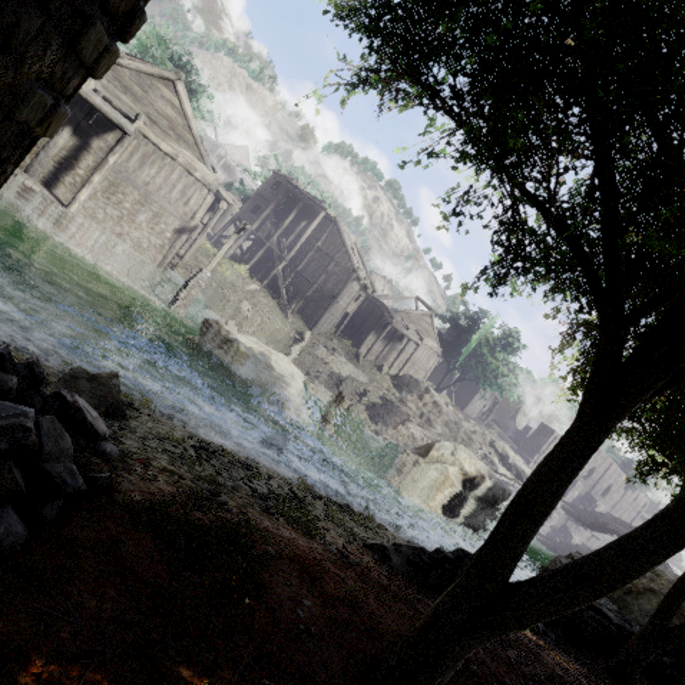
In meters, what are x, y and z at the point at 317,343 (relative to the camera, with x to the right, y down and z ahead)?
(-2.04, 0.18, 39.47)

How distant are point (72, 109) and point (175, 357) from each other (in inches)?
568

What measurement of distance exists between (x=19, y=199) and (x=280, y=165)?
31.3 m

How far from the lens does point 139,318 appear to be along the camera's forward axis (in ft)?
64.2

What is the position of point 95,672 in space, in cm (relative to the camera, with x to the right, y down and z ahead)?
(-156, 211, 294)

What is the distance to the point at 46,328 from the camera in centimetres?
1190

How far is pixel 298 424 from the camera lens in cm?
2082

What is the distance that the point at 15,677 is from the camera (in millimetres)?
2661

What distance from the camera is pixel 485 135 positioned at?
15.1 feet

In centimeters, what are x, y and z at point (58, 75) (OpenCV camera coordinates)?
(-253, -238, 439)

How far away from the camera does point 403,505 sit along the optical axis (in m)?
20.3

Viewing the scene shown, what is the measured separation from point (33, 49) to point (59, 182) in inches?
951

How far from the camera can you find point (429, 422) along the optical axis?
4215 centimetres

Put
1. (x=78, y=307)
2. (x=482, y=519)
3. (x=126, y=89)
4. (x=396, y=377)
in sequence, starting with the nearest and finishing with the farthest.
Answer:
(x=78, y=307) < (x=126, y=89) < (x=482, y=519) < (x=396, y=377)

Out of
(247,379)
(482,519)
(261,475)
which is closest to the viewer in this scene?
(261,475)

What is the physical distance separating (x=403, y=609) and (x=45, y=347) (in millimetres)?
8928

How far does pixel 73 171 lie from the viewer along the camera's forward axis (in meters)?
24.2

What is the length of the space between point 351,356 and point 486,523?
64.6 feet

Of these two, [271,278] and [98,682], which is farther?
[271,278]

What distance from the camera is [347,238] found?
4396cm

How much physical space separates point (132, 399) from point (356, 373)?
30.0 m

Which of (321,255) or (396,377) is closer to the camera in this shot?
(321,255)
